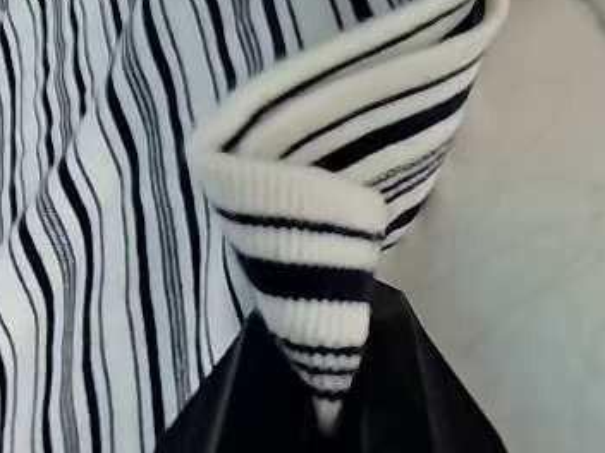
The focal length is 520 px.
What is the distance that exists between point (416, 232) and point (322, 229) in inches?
1.54

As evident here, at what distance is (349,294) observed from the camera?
0.062m

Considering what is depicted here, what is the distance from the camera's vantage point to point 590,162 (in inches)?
3.86

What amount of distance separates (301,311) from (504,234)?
50 millimetres

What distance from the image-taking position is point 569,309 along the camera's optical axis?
85 millimetres

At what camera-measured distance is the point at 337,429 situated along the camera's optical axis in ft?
0.201

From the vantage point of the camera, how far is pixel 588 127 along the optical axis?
10.1cm

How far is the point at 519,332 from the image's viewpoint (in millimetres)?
82

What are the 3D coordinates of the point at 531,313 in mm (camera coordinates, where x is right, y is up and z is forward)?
(39, -15, 84)

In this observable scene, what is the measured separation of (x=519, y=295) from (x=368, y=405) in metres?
0.042

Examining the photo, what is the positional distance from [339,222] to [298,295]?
10 mm

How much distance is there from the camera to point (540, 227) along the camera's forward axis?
0.314 feet

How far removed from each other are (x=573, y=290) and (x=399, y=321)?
4.2 centimetres

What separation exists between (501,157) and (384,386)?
0.061 metres

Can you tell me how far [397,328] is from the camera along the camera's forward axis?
0.064 metres

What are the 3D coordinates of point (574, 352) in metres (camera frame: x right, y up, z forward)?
(0.045, -0.021, 0.082)

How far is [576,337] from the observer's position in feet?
0.272

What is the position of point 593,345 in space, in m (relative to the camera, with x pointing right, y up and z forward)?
(0.049, -0.020, 0.083)
